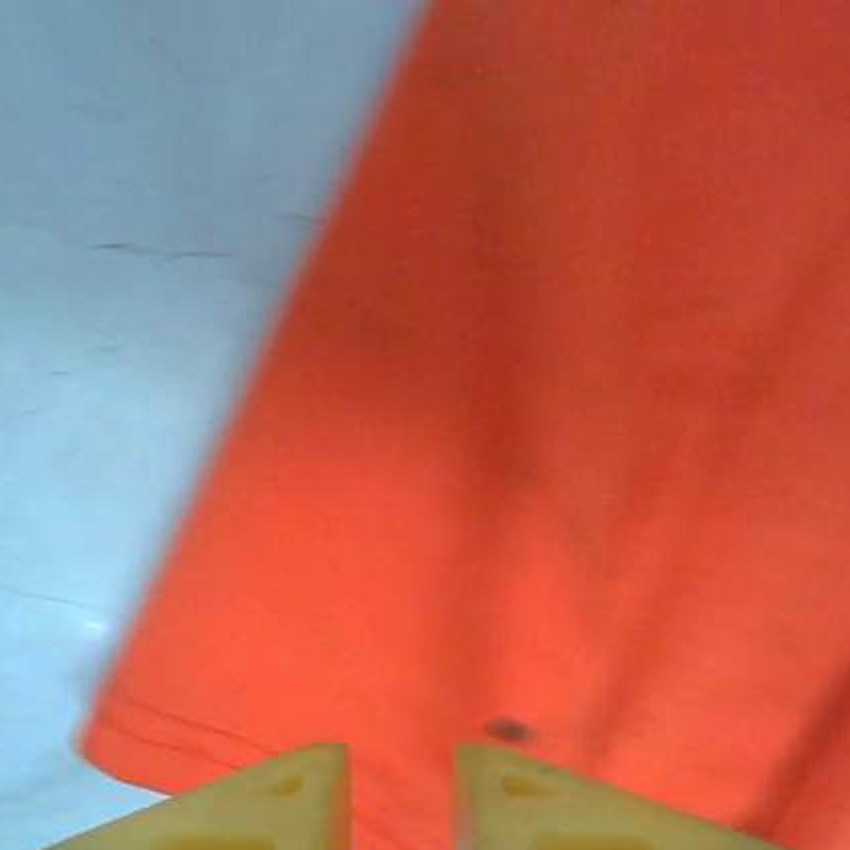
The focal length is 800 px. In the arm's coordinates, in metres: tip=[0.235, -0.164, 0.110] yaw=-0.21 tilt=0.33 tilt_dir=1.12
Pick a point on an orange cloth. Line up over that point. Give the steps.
Orange cloth: pixel (634, 465)
Going straight down, the gripper lands at: (366, 585)
Gap right in the picture: about 0.060 m
Gap up in the picture: about 0.028 m
Picture right, in the arm's axes = (cos(yaw), sin(yaw)) = (cos(-0.21), sin(-0.21)) = (0.978, -0.208)
Picture up, in the arm's axes = (-sin(yaw), cos(yaw)) = (0.208, 0.978)
Move = gap right * picture right + gap up * picture up = 0.060 * (0.978, -0.208) + 0.028 * (0.208, 0.978) = (0.065, 0.015) m
Target = tip + move = (0.235, -0.164) + (0.065, 0.015) = (0.300, -0.149) m
Length of the move = sqrt(0.065^2 + 0.015^2) = 0.067 m
Lined up to begin with (within 0.02 m)? 0.067 >= 0.02, so no
